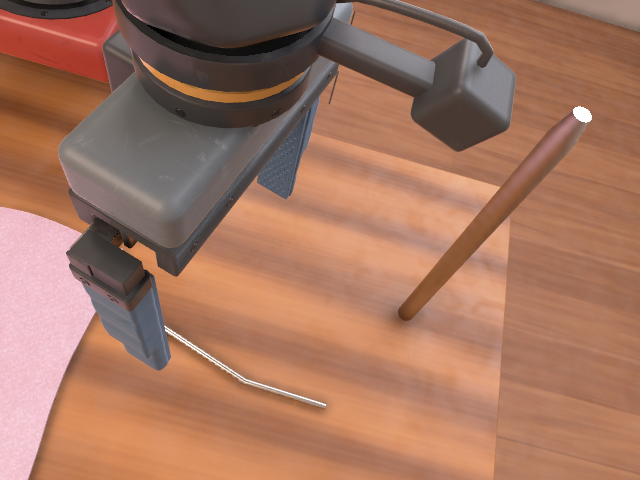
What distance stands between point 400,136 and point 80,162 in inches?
58.43

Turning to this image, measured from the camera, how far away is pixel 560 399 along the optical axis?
1.34m

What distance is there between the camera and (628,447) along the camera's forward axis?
1319 millimetres

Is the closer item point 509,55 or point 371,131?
point 371,131

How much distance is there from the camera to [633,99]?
184.7cm

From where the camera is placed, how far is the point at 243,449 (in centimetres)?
47.9

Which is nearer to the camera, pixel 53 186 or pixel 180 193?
pixel 180 193

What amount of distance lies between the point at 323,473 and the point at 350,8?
37.7cm

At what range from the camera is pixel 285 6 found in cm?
15.8

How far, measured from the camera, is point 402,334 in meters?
0.55

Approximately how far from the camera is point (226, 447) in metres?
0.48

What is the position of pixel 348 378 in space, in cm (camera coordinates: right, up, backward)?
(2.6, -12.4, -52.1)

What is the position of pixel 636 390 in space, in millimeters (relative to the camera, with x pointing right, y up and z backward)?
(757, -360, -1387)

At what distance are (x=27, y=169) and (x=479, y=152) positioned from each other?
1316 millimetres

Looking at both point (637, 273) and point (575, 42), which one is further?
point (575, 42)

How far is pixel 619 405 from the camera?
1.36m

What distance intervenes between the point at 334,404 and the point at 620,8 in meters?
1.98

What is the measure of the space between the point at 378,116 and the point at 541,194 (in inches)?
19.75

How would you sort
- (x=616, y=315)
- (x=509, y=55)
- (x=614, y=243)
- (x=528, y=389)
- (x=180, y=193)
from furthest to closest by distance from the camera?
(x=509, y=55), (x=614, y=243), (x=616, y=315), (x=528, y=389), (x=180, y=193)

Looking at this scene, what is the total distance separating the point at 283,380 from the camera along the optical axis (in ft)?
1.67

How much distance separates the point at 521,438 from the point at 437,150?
0.77m

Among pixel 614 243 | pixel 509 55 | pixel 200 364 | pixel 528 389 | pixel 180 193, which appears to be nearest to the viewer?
pixel 180 193

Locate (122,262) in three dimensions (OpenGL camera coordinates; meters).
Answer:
(-0.071, -0.008, -0.209)
